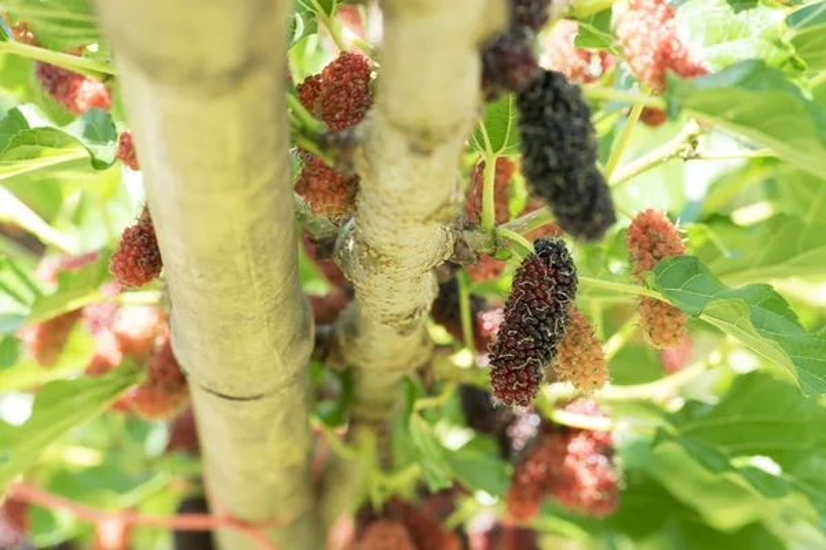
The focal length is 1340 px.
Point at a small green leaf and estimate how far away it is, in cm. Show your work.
Position in the image: (430, 454)
Edges: (415, 414), (443, 487)
Size in pixels = sqrt((443 - 415)**2 + (487 - 414)**2) = 78 px
Actual size ~ 1.8 cm
Distance = focal length * actual size / size in pixels = 1340 * 1.8 / 78 = 30.9 cm
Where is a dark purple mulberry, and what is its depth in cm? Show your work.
Position in the image: (563, 156)
Edges: (541, 72), (591, 239)
Size in pixels = sqrt((591 - 541)**2 + (239 - 72)**2) = 174 px
Actual size ~ 2.7 cm
Distance = focal length * actual size / size in pixels = 1340 * 2.7 / 174 = 20.8 cm
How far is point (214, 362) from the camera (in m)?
0.259
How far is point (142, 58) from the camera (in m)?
0.187
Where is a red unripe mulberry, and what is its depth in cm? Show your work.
Position in the image: (533, 322)
Edges: (507, 404), (558, 241)
Size in pixels = sqrt((558 - 507)**2 + (404 - 241)**2) = 171 px
Actual size ~ 3.2 cm
Distance = focal length * actual size / size in pixels = 1340 * 3.2 / 171 = 25.1 cm
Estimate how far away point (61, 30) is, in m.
0.264
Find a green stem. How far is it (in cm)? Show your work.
Position in the image: (661, 154)
Edges: (609, 183), (701, 132)
Size in pixels = sqrt((701 - 609)**2 + (183 - 132)**2) = 105 px
Actual size ~ 2.2 cm
Distance = focal length * actual size / size in pixels = 1340 * 2.2 / 105 = 28.1 cm
